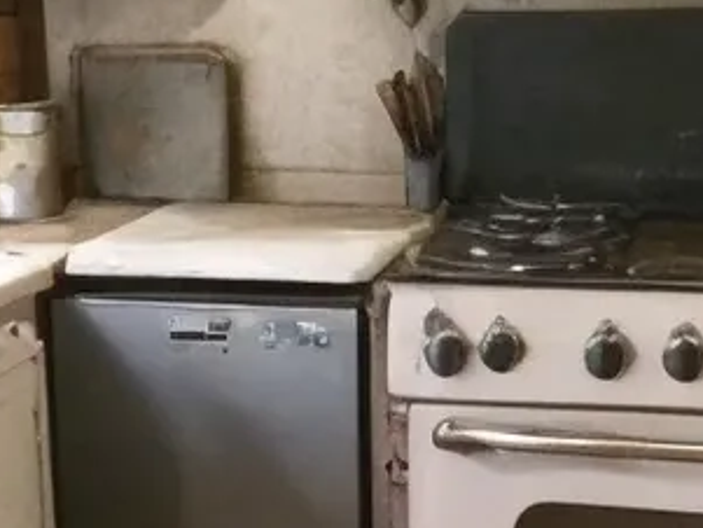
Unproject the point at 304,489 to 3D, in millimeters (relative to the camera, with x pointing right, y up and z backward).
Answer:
(-75, -366, -2274)

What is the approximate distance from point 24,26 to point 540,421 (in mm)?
1483

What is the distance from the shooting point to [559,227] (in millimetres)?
2290

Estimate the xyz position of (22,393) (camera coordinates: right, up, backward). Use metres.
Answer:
(-0.53, -0.21, -2.26)

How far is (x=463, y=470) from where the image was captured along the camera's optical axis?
6.98 feet

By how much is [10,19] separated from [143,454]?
3.47 feet

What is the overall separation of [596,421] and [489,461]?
0.57 ft

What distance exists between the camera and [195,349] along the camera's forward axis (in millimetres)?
2266

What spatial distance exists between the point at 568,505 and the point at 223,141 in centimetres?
108

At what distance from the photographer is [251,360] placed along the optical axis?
2245 millimetres

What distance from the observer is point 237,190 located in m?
2.84

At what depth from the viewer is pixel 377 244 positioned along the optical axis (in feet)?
7.66

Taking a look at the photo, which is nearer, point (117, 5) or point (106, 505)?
point (106, 505)

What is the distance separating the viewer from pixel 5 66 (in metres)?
2.89

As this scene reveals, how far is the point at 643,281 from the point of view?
2.02 metres

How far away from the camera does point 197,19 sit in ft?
9.24

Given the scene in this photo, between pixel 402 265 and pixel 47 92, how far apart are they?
1.10 metres

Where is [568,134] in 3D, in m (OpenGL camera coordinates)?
(0.40, 0.24, -2.61)

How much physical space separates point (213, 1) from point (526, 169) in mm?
708

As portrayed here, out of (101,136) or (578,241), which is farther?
(101,136)

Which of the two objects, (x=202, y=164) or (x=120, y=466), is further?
(x=202, y=164)
